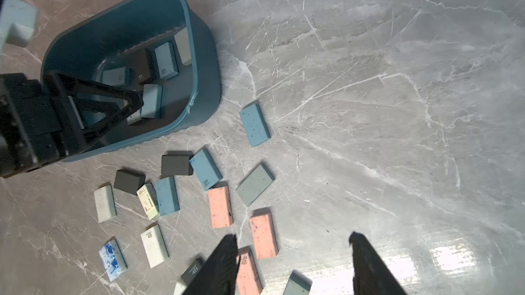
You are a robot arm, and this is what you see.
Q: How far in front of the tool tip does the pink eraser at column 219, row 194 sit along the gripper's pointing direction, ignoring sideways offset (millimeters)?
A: 155 millimeters
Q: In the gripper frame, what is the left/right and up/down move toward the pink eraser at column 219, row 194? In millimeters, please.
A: 95 millimeters to the left, then 126 millimeters down
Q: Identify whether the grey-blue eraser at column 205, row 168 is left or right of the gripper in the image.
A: left
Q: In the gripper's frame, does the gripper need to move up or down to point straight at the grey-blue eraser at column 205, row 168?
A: down
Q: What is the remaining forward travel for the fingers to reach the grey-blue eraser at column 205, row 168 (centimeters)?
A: 18 centimeters
